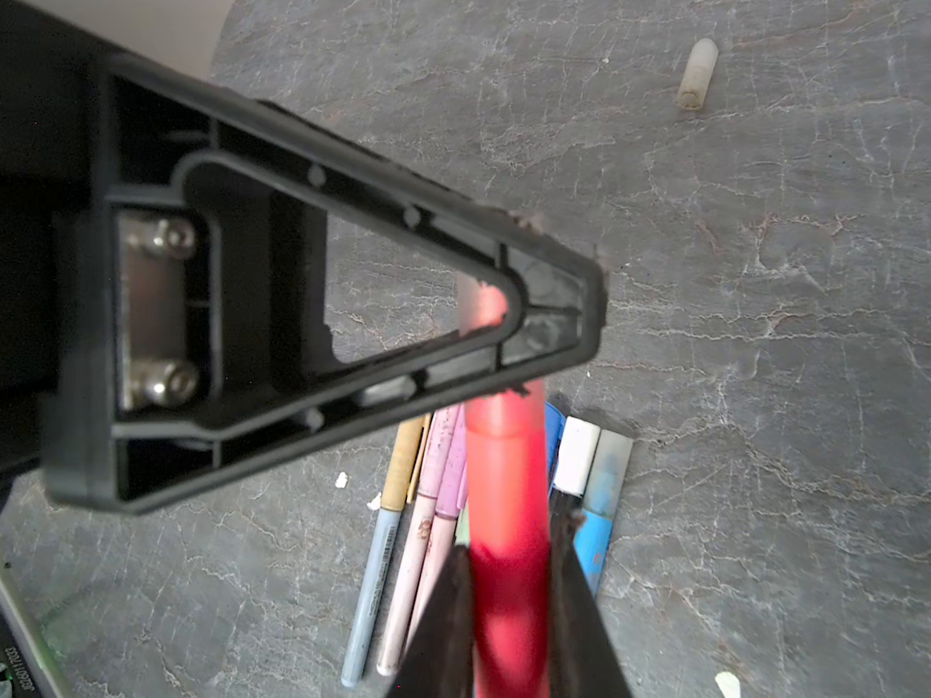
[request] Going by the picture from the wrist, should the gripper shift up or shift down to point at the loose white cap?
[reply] up
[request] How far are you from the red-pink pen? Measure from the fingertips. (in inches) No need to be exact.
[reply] 1 inch
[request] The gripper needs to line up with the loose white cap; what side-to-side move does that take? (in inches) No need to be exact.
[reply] right by 4 inches
